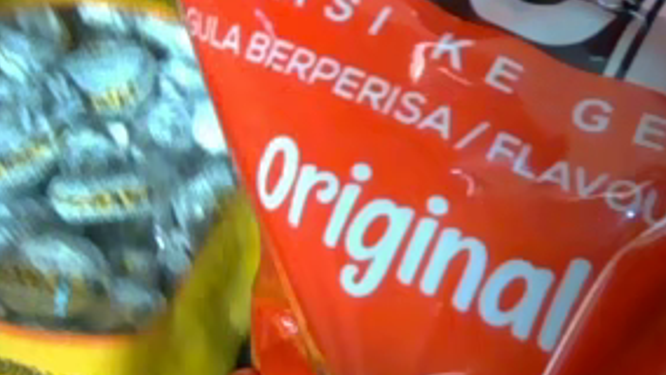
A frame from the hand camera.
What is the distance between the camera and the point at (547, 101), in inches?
2.9 in

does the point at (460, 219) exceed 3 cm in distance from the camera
yes

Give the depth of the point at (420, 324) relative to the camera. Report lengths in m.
0.069 m

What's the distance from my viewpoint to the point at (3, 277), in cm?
17.3 cm

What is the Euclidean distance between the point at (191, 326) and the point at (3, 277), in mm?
39 mm

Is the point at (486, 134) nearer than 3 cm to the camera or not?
no

